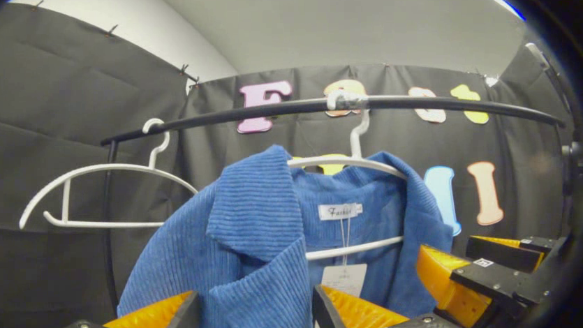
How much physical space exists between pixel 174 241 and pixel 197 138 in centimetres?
105.1

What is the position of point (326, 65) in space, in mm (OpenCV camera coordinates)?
(218, -621, 1139)

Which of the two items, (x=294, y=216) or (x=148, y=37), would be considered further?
(x=148, y=37)

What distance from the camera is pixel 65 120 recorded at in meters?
0.520

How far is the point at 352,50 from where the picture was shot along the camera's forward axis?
2132 millimetres

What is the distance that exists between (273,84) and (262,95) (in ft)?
0.325

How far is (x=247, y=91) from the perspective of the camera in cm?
115.2

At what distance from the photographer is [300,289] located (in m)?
0.131

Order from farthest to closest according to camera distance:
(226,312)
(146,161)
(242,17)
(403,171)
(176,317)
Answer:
(242,17), (146,161), (403,171), (226,312), (176,317)

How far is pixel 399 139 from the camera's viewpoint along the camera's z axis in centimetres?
87.6

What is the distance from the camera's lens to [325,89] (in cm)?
107.2

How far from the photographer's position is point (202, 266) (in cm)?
13.3

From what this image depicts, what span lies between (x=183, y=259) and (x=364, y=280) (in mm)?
199

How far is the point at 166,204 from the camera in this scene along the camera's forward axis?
95.9 centimetres

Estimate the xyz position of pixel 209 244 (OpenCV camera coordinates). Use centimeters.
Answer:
(-5.5, 6.4, 13.8)

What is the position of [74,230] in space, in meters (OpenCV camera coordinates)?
(-0.825, 0.288, 0.516)

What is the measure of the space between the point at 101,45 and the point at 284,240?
1311 mm

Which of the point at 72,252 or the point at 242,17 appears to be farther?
the point at 242,17

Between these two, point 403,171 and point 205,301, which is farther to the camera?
point 403,171

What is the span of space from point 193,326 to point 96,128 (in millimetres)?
996

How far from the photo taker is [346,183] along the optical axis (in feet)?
0.852

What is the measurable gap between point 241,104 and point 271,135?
286 millimetres

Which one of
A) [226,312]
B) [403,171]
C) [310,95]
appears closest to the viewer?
[226,312]
